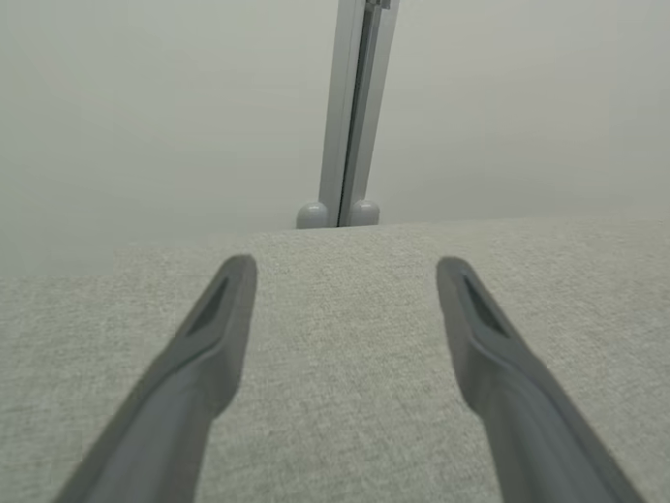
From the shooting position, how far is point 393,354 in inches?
7.69

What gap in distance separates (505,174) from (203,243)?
19.95 inches

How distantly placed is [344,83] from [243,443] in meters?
0.450

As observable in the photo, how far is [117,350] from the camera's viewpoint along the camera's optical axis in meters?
0.191

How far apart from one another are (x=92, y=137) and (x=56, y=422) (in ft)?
1.296

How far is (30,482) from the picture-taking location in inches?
5.49

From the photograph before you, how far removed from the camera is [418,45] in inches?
20.63

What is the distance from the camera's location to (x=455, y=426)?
16.5cm

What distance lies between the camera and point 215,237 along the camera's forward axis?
288mm

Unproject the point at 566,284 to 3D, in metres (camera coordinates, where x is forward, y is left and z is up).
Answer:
(0.256, -0.129, -0.018)

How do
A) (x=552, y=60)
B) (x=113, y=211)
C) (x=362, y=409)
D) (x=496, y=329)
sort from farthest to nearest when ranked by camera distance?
(x=552, y=60) → (x=113, y=211) → (x=362, y=409) → (x=496, y=329)

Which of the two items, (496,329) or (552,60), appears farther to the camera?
(552,60)

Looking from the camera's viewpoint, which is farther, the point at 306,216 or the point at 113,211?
the point at 306,216

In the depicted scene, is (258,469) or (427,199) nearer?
(258,469)

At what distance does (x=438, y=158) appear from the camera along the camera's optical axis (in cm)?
61.4

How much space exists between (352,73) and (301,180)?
138 mm

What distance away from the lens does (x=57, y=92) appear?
45.0 cm

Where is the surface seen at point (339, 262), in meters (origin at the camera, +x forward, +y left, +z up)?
(0.265, -0.003, -0.005)

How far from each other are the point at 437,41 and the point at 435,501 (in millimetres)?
507

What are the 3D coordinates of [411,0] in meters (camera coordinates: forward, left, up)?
(0.494, -0.082, 0.272)

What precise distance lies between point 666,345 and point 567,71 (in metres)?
0.498

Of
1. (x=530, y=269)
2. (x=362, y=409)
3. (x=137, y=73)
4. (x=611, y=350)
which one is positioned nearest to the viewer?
(x=362, y=409)

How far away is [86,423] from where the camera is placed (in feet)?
0.519
